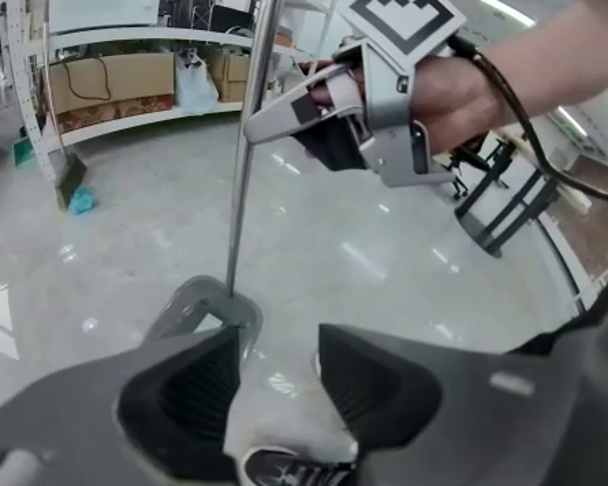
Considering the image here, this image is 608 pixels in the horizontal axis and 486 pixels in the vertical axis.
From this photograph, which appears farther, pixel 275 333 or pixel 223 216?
pixel 223 216

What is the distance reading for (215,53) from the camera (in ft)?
2.731

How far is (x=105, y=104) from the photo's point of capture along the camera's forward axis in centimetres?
52.0

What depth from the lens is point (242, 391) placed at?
16.31 inches

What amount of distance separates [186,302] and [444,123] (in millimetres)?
602

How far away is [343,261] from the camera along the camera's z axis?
781 mm

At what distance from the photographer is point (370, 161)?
0.147 m

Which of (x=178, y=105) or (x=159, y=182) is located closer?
(x=159, y=182)

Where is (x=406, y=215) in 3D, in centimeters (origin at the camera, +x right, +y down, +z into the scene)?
(61.8, -16.1, 119.0)

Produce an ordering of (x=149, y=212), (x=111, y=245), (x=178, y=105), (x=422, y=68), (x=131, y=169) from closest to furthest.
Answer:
(x=422, y=68) < (x=111, y=245) < (x=149, y=212) < (x=131, y=169) < (x=178, y=105)

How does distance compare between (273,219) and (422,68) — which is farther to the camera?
(273,219)

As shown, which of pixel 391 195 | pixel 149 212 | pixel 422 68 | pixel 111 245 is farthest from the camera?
pixel 391 195

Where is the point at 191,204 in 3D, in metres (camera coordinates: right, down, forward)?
(-0.432, -0.150, 0.709)

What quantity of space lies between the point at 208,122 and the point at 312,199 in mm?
987

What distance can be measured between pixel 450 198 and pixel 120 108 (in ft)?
8.058

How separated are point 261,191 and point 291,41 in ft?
4.033

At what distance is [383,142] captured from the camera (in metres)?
0.134

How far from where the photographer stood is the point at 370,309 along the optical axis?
0.683 m

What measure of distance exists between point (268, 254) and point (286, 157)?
2.435 feet

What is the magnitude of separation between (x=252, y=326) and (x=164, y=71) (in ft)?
3.700

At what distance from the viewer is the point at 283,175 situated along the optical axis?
103.6cm

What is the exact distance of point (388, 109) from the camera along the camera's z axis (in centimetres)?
11.1

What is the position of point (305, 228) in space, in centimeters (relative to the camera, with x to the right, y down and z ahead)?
(0.7, -5.8, 83.0)
